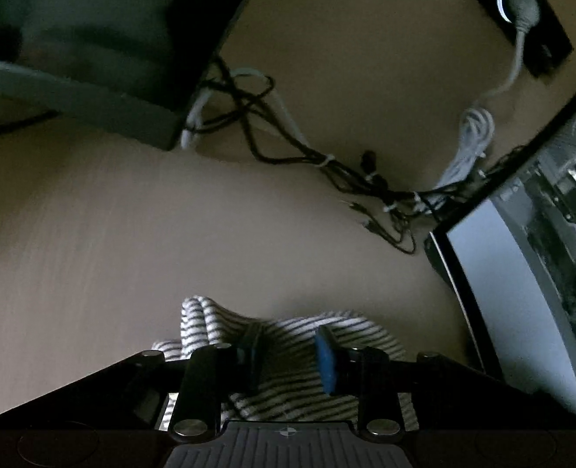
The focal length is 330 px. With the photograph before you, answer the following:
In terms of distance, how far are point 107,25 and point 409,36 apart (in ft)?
1.001

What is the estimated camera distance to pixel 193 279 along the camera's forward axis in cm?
21.4

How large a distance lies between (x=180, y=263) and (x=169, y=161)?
10.4cm

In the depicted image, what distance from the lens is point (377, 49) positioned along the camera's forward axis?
313 millimetres

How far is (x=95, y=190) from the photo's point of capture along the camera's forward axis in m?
0.211

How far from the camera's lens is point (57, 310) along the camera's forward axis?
0.149 m

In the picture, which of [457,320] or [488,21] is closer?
[488,21]

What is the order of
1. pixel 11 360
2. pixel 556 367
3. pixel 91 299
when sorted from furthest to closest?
pixel 556 367, pixel 91 299, pixel 11 360

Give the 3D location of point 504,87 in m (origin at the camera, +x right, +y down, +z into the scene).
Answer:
(0.246, -0.172, 0.294)

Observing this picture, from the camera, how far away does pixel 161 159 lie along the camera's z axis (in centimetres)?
26.6

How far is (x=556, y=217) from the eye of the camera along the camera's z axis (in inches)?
12.68

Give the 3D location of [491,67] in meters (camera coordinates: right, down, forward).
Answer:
(0.251, -0.211, 0.319)

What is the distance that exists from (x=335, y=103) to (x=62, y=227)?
307 millimetres

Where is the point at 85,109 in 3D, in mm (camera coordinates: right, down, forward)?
(-89, -57, 121)

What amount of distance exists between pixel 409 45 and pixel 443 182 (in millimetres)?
218

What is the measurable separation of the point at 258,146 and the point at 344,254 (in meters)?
0.144

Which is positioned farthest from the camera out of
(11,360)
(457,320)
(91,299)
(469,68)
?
(457,320)

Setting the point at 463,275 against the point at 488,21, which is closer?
the point at 488,21

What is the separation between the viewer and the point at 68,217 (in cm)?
18.6

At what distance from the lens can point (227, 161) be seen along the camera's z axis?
0.313m

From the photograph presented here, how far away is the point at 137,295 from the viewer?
7.26 inches

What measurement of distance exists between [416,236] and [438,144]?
0.132 m

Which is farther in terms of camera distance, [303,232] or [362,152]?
[362,152]
